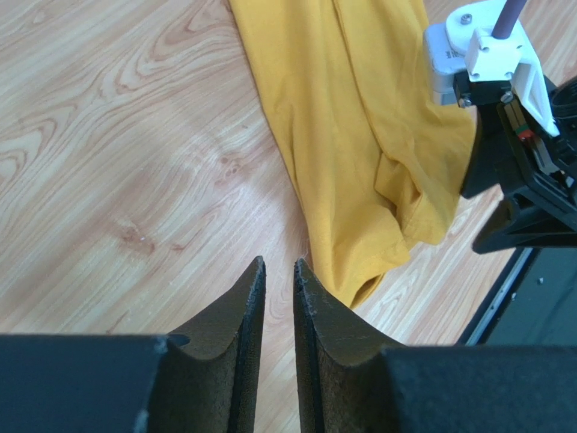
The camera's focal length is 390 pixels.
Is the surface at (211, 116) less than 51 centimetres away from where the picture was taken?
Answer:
Yes
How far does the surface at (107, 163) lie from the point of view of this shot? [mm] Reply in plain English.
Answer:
Along the camera's viewing axis, the surface at (107, 163) is 284 millimetres out.
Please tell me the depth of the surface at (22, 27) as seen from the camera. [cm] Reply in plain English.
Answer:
The surface at (22, 27) has a depth from the camera of 27.2 centimetres.
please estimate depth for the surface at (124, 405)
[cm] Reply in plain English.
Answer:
The camera sees the surface at (124, 405) at a depth of 3.0 centimetres.
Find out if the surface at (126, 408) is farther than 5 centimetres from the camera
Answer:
No
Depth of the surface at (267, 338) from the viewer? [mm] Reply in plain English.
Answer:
From the viewpoint of this photo, the surface at (267, 338) is 315 millimetres away.
